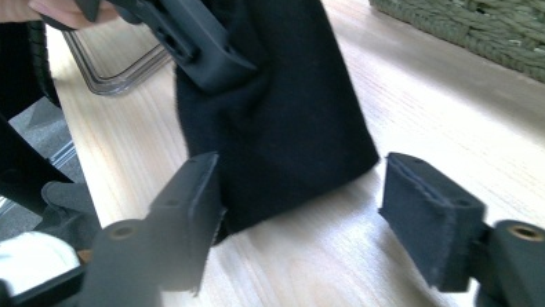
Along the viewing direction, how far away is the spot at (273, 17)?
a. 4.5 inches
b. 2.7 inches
a.
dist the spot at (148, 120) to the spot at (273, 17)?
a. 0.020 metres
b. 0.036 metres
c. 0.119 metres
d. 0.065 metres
c.
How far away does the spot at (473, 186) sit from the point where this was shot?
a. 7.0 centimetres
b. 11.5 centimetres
b.
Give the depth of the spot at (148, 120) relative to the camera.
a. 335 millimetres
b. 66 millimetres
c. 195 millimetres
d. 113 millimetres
c.
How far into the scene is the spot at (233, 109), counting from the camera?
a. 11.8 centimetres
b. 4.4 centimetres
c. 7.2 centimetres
a.
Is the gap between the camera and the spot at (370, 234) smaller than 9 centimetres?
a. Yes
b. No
b.
